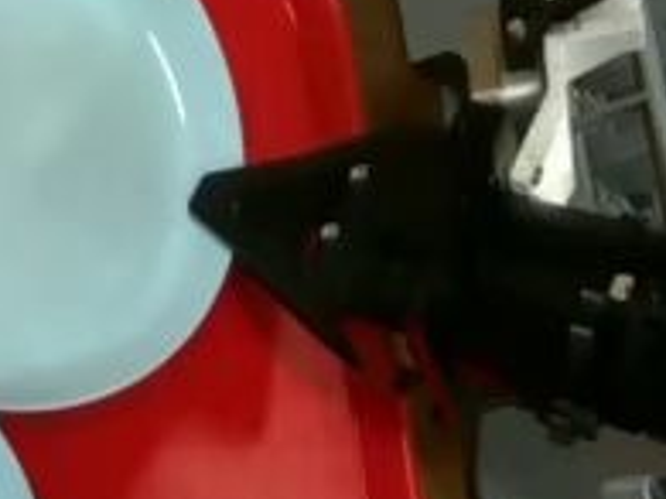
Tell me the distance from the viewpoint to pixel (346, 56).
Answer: It's about 17.4 inches away.
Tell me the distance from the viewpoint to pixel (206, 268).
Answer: It's about 14.0 inches away.
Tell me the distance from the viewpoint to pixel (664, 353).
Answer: It's about 11.5 inches away.
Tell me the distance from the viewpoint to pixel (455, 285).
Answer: It's about 12.1 inches away.
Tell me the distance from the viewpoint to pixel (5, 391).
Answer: It's about 11.9 inches away.
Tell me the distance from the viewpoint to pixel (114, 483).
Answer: It's about 13.1 inches away.
